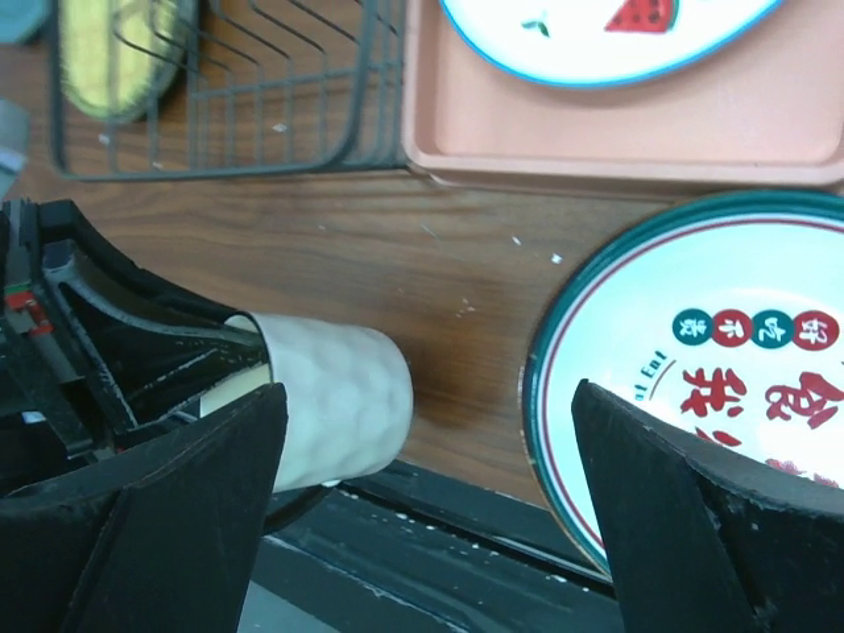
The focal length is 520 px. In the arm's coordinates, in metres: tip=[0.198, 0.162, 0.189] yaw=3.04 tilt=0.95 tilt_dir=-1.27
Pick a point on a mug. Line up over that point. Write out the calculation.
Mug: at (336, 397)
Spot straight below the gripper: (558, 350)
Offset right in the picture ≈ -0.084 m
Offset up in the picture ≈ -0.020 m
Picture right, in the arm's axes = (cos(yaw), sin(yaw)) = (cos(3.04), sin(3.04)) = (-0.995, 0.101)
Picture up, in the arm's axes = (-sin(yaw), cos(yaw)) = (-0.101, -0.995)
Move = offset right · picture right + offset up · picture up = -0.084 · (-0.995, 0.101) + (-0.020) · (-0.101, -0.995) = (0.086, 0.011) m
New position = tip + move = (0.198, 0.162) + (0.086, 0.011) = (0.284, 0.173) m
Distance to move = √(0.086² + 0.011²) = 0.087 m
Lined up to begin with (within 0.02 m)? 0.087 ≥ 0.02, so no
